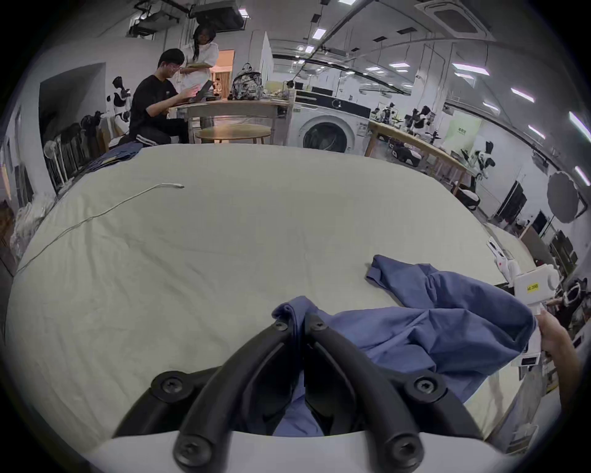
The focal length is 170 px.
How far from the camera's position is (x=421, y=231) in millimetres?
414

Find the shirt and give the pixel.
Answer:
[432, 322]

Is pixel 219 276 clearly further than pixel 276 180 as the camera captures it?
No

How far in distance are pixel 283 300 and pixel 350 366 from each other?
0.579 ft

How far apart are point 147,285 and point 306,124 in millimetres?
1306

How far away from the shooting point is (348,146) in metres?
1.252

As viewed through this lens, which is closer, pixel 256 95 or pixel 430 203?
pixel 430 203

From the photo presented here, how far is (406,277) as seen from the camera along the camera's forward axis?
0.263 m

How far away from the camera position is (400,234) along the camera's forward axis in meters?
0.384

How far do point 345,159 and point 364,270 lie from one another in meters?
0.598

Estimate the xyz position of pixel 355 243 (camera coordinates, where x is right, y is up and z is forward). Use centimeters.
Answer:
(11.7, -1.3, 33.2)

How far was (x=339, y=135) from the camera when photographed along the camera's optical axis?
3.938ft

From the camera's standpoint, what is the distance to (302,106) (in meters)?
0.999

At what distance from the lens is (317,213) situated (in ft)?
1.253

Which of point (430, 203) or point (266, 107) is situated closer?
point (430, 203)

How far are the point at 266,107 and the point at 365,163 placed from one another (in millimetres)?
905

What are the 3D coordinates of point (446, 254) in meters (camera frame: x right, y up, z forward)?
(0.412, -0.047, 0.363)

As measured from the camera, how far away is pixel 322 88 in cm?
562.2
